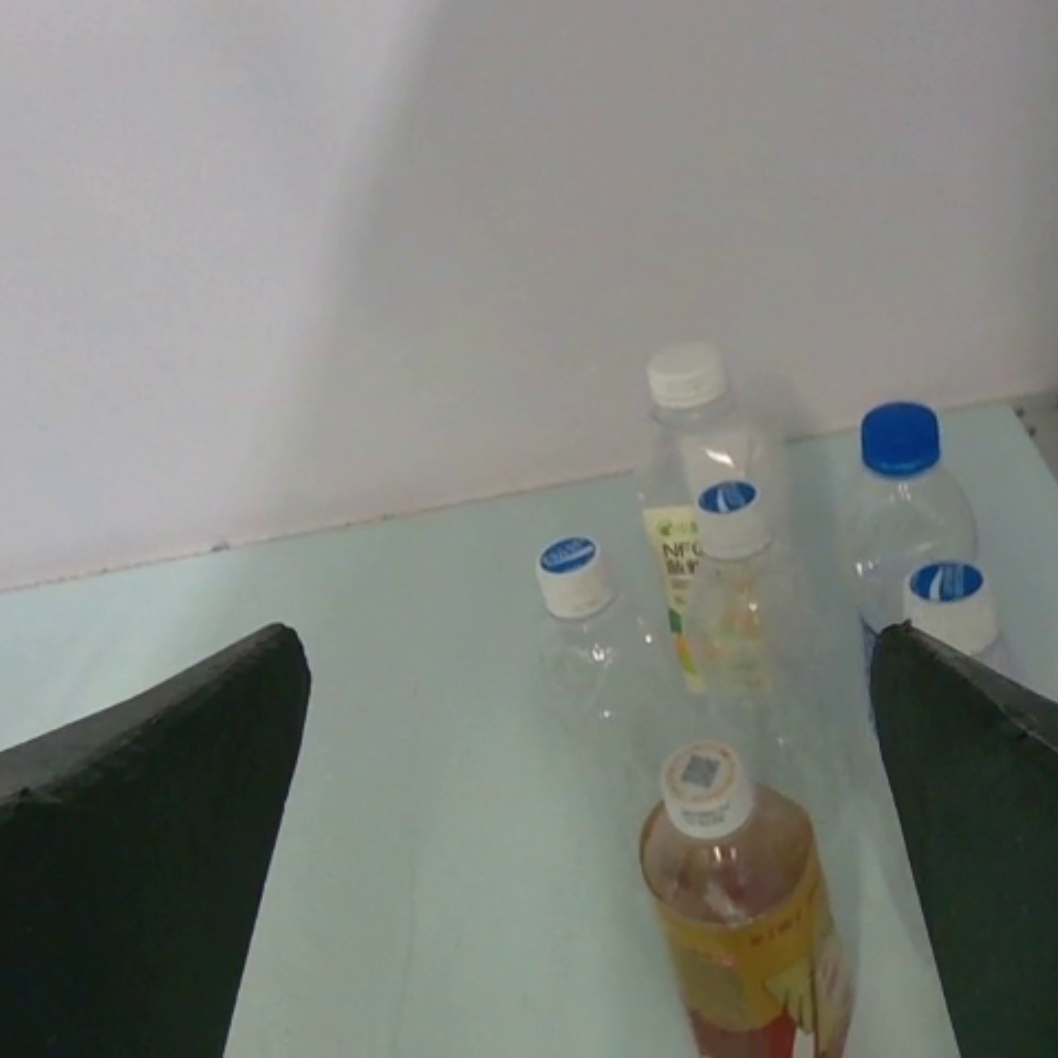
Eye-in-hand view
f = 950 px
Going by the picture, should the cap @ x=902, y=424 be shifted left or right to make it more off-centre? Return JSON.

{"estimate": "right"}

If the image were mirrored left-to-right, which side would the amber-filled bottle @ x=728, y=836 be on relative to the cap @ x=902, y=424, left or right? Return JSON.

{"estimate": "right"}

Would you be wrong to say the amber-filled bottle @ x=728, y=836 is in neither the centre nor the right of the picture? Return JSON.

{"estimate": "yes"}

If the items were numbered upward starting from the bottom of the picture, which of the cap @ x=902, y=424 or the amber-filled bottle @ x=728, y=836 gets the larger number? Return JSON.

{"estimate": "the cap"}

